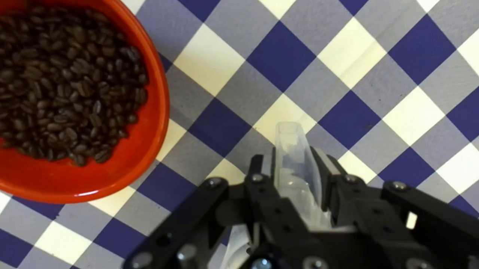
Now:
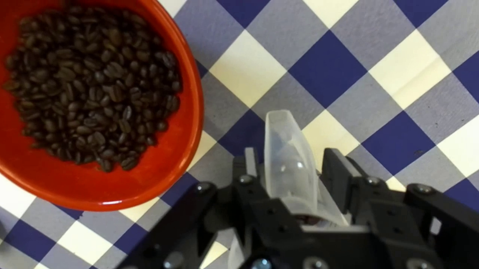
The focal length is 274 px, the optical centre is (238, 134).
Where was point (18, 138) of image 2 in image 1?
out of view
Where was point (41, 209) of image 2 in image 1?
[15, 212]
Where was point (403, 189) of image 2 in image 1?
[358, 161]
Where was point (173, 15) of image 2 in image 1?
[134, 12]
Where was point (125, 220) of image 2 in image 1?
[103, 215]
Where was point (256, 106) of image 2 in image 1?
[220, 95]
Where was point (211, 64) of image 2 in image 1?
[175, 57]
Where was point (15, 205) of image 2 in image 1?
out of view
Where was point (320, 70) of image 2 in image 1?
[274, 58]
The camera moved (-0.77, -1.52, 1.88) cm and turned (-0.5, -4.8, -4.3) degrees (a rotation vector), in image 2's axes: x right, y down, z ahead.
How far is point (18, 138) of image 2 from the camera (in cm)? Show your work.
Same point in image 1: out of view, so can't triangulate
Depth by eye ≈ 21.2 cm
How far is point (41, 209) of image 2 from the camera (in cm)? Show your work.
Same point in image 1: (15, 212)
Lens distortion: small
With the camera's turn undone = (15, 212) rotated by (0.5, 4.8, 4.3) degrees = (47, 190)
Parallax in y = 190 − 209 = -19 px
Pixels from centre = 190 − 134 = 56 px
Depth = (focal length × move down − pixels from centre × move ahead) / parallax = (274 × (-1.52) − 56 × 1.88) / (-19) = (-416.48 − 105.28) / (-19) = -521.76 / (-19) = 27.5 cm
